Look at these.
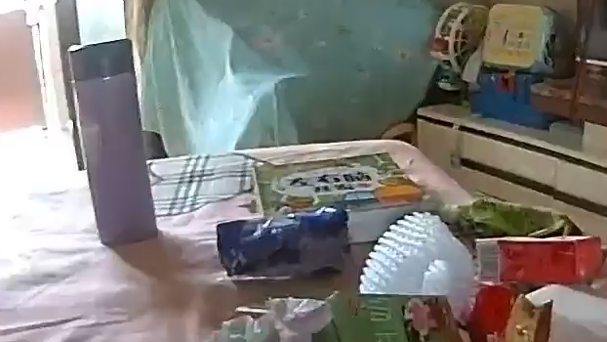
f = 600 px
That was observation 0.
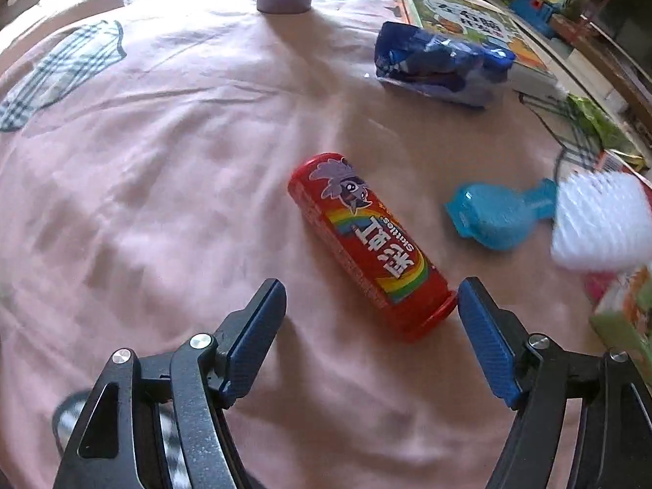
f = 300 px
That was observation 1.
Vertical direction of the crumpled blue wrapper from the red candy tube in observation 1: up
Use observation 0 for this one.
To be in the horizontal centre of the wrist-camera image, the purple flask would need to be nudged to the right.
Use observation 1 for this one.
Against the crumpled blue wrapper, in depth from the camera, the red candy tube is closer.
